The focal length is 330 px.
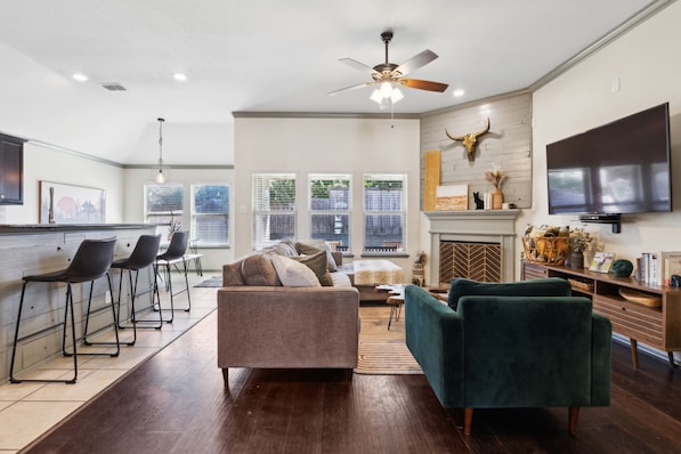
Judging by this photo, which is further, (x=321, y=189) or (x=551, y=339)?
(x=321, y=189)

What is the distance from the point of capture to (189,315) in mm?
4108

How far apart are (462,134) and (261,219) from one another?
3.58 metres

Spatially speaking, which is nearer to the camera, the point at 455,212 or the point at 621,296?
the point at 621,296

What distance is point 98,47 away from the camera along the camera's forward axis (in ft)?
11.5

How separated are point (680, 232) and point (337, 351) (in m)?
2.88

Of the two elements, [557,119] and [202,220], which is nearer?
[557,119]

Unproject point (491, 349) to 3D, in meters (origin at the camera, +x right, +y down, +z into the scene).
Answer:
(0.79, 0.64, 1.76)

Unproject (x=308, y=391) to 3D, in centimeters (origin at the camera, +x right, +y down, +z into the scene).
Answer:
(-22, 115, 233)

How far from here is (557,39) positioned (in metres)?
3.40

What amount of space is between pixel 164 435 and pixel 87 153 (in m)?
6.51

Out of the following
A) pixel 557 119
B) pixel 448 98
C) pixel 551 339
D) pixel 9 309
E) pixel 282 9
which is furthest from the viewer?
pixel 448 98

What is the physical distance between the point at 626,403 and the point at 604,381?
0.70m

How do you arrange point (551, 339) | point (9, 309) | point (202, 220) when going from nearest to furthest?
point (551, 339), point (9, 309), point (202, 220)

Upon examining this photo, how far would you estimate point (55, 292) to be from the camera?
273 cm

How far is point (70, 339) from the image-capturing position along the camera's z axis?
9.75 feet

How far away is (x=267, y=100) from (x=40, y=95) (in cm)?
306

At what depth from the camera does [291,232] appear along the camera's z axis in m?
5.76

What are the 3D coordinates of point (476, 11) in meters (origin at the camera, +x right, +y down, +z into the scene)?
(1.21, -1.92, 2.93)

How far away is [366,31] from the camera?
10.6 feet

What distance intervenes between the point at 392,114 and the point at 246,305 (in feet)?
14.2

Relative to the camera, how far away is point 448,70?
405cm

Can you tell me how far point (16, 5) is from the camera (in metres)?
2.79
